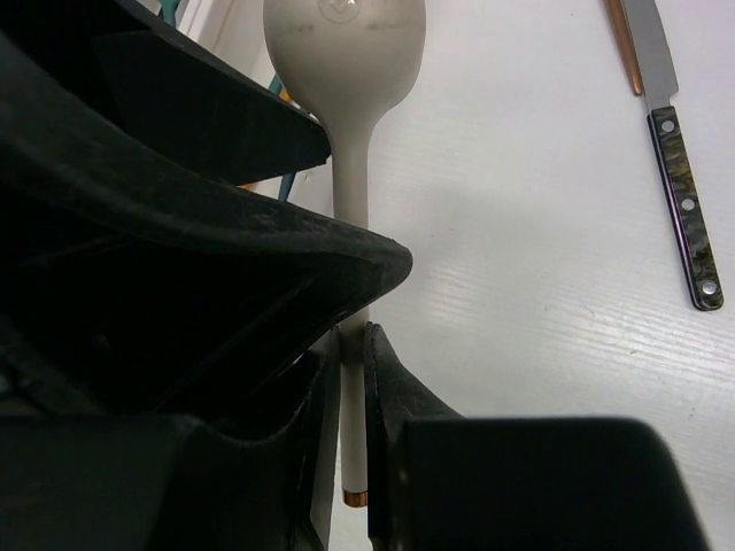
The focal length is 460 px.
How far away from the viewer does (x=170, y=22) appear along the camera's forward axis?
0.296 meters

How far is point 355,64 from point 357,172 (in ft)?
0.105

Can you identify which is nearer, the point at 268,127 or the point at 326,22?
the point at 326,22

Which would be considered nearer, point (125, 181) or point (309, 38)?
point (125, 181)

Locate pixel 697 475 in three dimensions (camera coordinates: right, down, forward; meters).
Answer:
(0.168, 0.101, 0.230)

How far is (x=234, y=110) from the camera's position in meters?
0.135

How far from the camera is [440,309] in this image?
0.270 meters

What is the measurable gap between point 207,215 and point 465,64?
26.7 cm

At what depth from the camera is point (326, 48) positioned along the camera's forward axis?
11.3 centimetres

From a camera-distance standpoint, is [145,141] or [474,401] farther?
[474,401]

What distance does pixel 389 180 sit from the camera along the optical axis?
0.287 metres

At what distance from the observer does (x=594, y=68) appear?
0.885 ft

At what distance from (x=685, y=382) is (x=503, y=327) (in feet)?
0.317

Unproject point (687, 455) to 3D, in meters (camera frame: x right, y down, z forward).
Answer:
(0.165, 0.091, 0.233)

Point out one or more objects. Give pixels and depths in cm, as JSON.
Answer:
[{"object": "beige spoon", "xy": [345, 46], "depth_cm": 11.2}]

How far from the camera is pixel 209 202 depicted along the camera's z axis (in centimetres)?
7.1

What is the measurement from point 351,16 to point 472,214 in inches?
7.03

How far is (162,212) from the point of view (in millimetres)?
60
